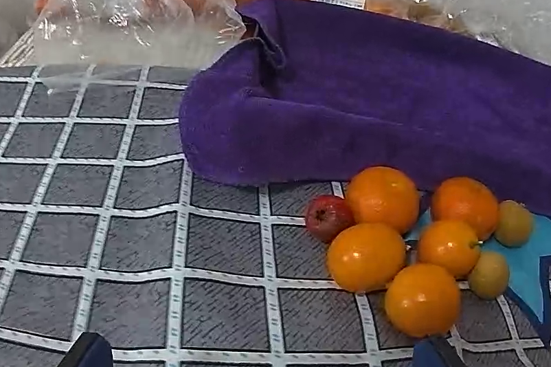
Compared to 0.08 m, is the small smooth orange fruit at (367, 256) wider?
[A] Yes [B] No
B

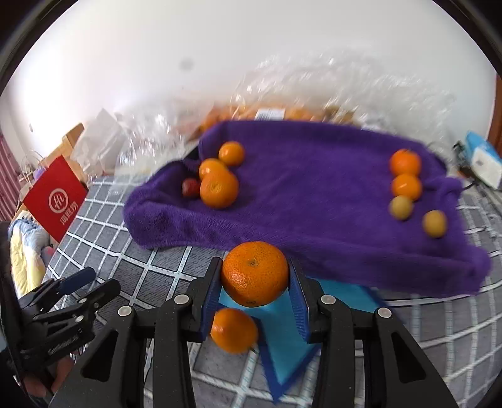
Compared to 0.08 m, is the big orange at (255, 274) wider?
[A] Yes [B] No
B

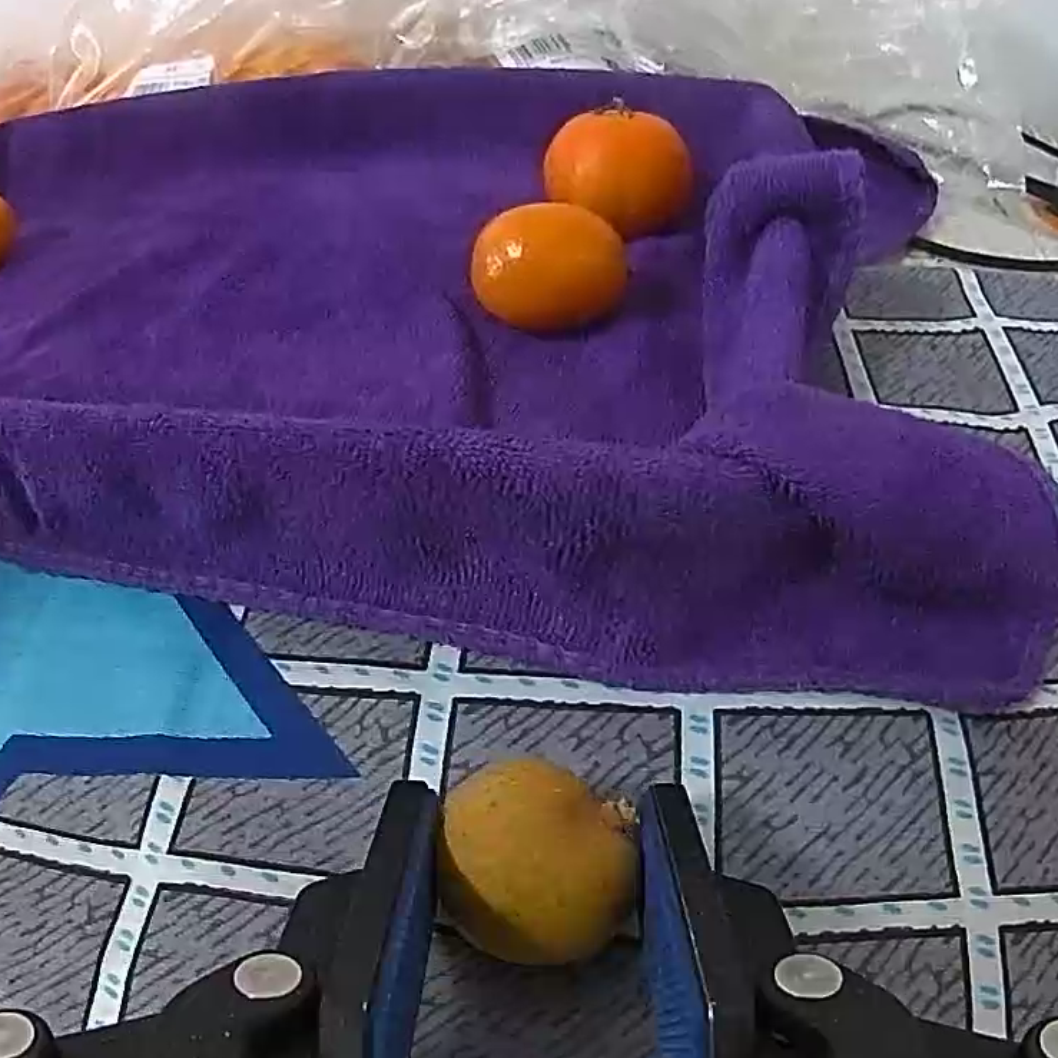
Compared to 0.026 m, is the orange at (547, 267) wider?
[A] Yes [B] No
A

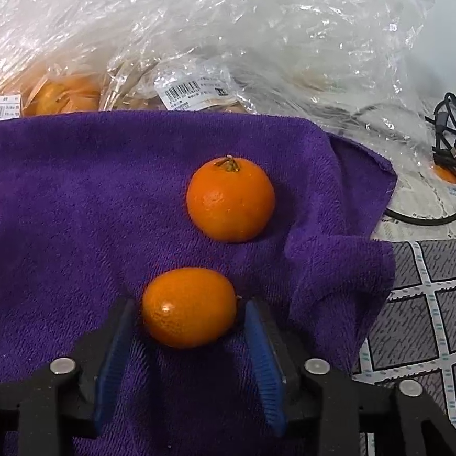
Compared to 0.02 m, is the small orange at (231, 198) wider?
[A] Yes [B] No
A

